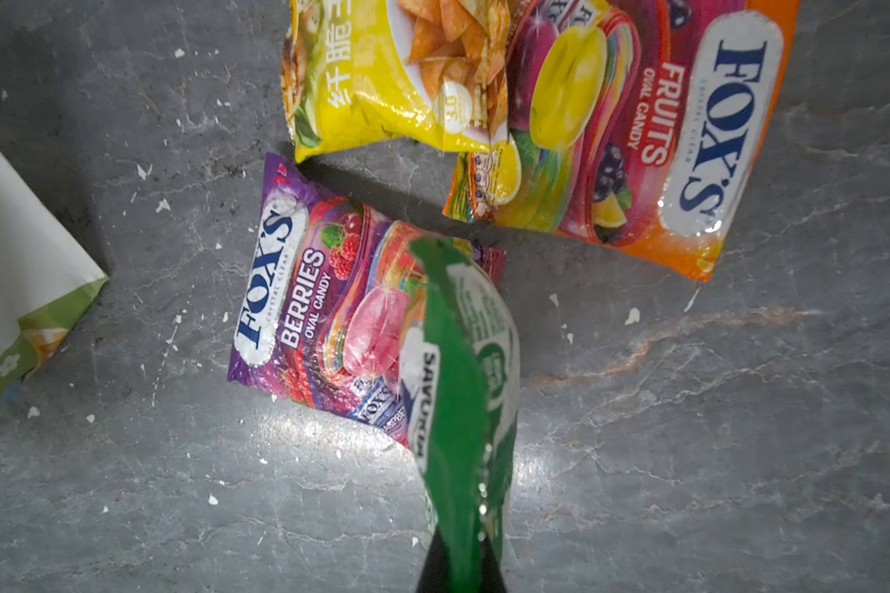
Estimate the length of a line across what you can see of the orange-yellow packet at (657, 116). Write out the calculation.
True span ≈ 12.0 cm
Endpoints: (508, 79), (760, 143)
Span in the image = √((760 − 508)² + (143 − 79)²) = 260 px
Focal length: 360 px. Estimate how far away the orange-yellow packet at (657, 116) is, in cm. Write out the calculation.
Depth = focal length × true span / span in the image = 360 × 12.0 / 260 = 16.6 cm
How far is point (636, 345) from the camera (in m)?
0.218
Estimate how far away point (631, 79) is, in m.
0.167
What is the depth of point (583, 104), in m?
0.170
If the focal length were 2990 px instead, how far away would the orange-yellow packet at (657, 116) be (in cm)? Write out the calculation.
Depth = focal length × true span / span in the image = 2990 × 12.0 / 260 = 138.0 cm
